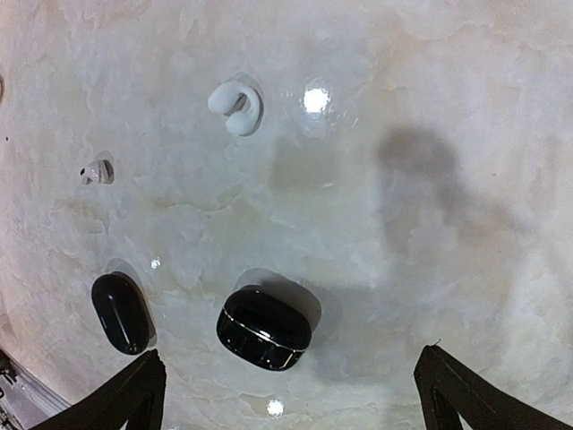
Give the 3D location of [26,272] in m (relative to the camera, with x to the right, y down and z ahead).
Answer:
(-0.291, 0.066, 0.249)

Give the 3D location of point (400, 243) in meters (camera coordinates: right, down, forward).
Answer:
(0.057, 0.015, 0.148)

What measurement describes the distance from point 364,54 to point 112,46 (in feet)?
0.524

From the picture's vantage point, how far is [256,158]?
15.5 cm

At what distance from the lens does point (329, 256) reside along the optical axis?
0.522 ft

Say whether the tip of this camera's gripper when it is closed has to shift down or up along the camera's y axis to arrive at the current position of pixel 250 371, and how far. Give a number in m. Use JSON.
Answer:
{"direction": "down", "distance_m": 0.058}

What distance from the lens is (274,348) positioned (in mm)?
155

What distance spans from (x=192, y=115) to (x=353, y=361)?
0.175m

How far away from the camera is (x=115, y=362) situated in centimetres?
23.8

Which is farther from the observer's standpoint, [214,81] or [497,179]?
[214,81]

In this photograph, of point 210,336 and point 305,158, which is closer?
point 305,158

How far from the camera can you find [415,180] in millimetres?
139

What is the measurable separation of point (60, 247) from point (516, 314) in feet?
1.139

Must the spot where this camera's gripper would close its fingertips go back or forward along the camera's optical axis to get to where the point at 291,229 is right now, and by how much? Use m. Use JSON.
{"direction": "forward", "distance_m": 0.067}

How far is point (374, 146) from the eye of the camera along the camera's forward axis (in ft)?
0.459

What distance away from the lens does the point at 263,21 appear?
13.6 centimetres

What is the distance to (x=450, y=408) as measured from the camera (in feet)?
0.245

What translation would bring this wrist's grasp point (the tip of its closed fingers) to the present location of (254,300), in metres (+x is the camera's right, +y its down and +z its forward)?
(-0.019, -0.006, 0.066)

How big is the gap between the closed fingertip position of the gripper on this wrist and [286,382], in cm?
11.6

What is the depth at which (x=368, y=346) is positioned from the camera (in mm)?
168

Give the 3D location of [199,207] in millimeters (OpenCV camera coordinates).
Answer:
(-51, -4, 170)

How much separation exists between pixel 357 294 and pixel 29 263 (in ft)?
1.067

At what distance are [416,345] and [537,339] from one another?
0.087 metres

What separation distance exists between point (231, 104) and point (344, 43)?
6.3 centimetres
